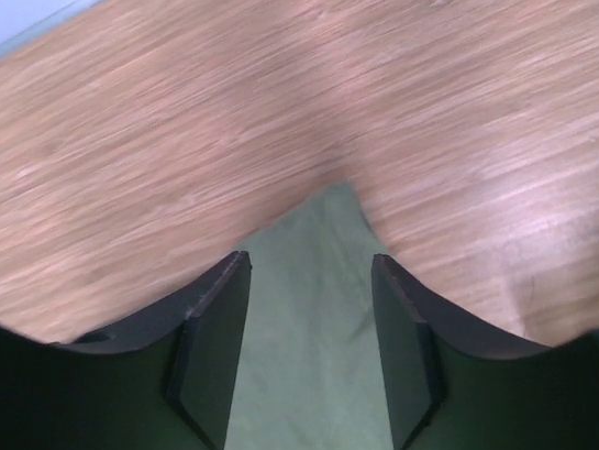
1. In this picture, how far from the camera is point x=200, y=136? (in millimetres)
approx. 203 mm
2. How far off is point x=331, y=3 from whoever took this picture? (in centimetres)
approx. 18.1 cm
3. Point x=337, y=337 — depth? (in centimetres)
approx. 20.5 cm
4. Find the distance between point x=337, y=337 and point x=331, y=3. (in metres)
approx. 0.150 m
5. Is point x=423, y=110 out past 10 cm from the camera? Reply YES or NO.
YES
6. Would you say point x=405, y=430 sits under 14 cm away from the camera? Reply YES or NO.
YES
